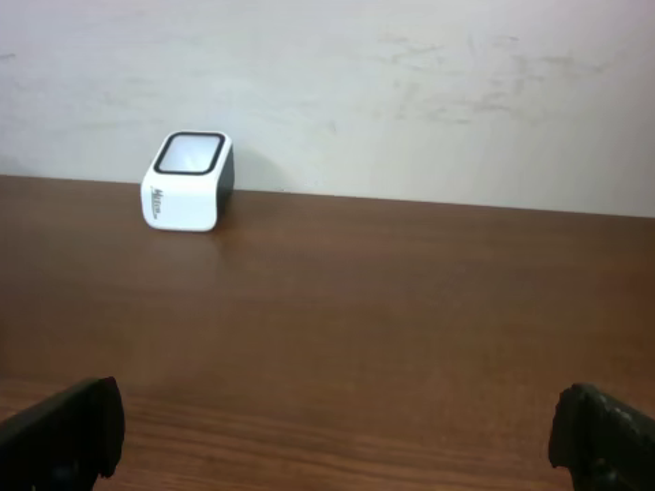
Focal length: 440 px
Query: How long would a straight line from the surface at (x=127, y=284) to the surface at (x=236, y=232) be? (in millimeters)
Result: Looks like 143 millimeters.
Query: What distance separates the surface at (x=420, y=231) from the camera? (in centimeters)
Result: 54.4 centimeters, roughly.
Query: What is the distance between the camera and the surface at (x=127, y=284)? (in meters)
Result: Roughly 0.434 meters.
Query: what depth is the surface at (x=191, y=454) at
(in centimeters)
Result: It's about 27.2 centimeters away.
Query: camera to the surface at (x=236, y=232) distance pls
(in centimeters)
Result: Close to 53.4 centimeters.
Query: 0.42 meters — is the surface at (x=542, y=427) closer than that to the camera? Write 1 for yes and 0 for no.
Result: 1
